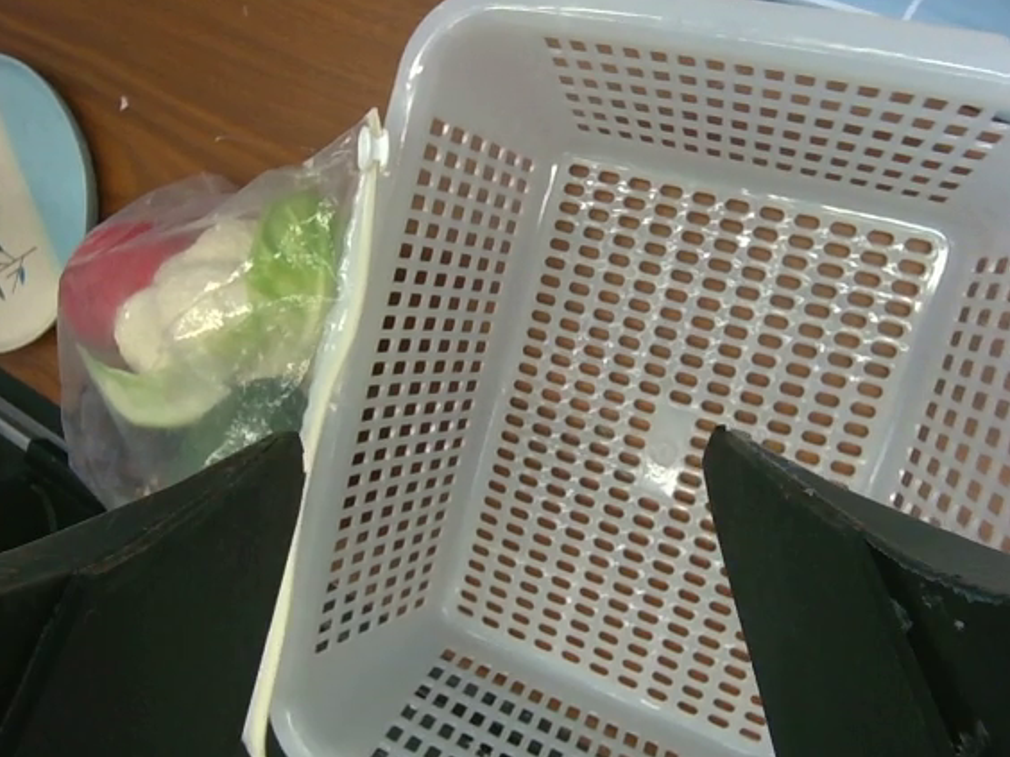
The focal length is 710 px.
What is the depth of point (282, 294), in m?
0.294
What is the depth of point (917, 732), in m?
0.073
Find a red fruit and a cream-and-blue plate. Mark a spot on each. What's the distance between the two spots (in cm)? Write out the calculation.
Red fruit: at (119, 256), depth ~ 32.9 cm
Cream-and-blue plate: at (2, 144), depth ~ 48.7 cm
Difference across the image ~ 19.9 cm
Depth difference = 48.7 - 32.9 = 15.8 cm
Straight-line distance = sqrt(difference across the image**2 + depth difference**2) = sqrt(19.9**2 + 15.8**2) = 25.4 cm
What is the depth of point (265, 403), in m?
0.301
